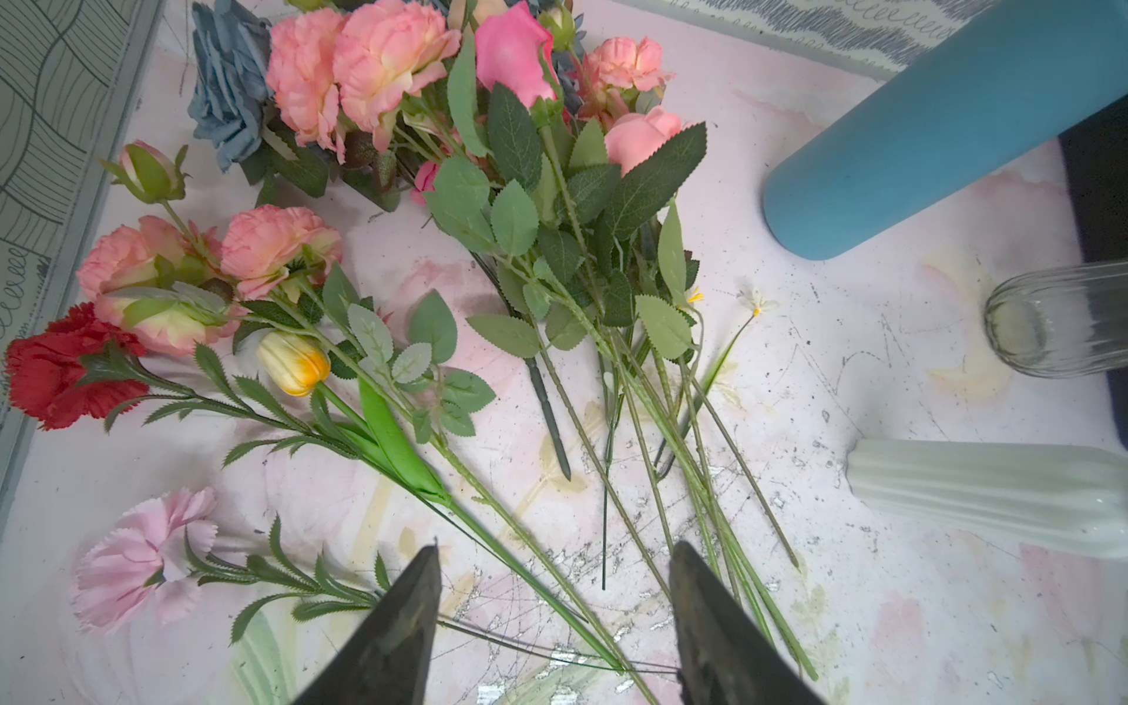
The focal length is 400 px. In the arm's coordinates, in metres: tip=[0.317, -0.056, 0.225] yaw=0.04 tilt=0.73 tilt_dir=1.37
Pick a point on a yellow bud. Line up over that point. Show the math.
Yellow bud: at (295, 363)
Where the gripper would land: (498, 484)
Error right in the image ~ -0.132 m
Error up in the image ~ 0.074 m
Image right, in the arm's axes = (cos(yaw), sin(yaw)) = (cos(0.04), sin(0.04)) = (0.999, 0.040)
Image up, in the arm's axes = (-sin(yaw), cos(yaw)) = (-0.040, 0.999)
Move = error right * image right + error up * image up = -0.132 * (0.999, 0.040) + 0.074 * (-0.040, 0.999) = (-0.135, 0.069) m
Goal = tip + move = (0.317, -0.056) + (-0.135, 0.069) = (0.182, 0.013) m
Distance to move = sqrt((-0.135)**2 + 0.069**2) = 0.152 m
Lined up to begin with (within 0.02 m)? 0.152 >= 0.02, so no
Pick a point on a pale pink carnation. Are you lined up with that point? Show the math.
Pale pink carnation: at (135, 568)
Where the gripper would land: (498, 484)
Error right in the image ~ -0.192 m
Error up in the image ~ -0.032 m
Image right, in the arm's axes = (cos(yaw), sin(yaw)) = (cos(0.04), sin(0.04)) = (0.999, 0.040)
Image up, in the arm's axes = (-sin(yaw), cos(yaw)) = (-0.040, 0.999)
Move = error right * image right + error up * image up = -0.192 * (0.999, 0.040) + (-0.032) * (-0.040, 0.999) = (-0.191, -0.040) m
Goal = tip + move = (0.317, -0.056) + (-0.191, -0.040) = (0.126, -0.096) m
Distance to move = sqrt((-0.191)**2 + (-0.040)**2) = 0.195 m
Lined up (within 0.02 m)? 0.195 >= 0.02, so no
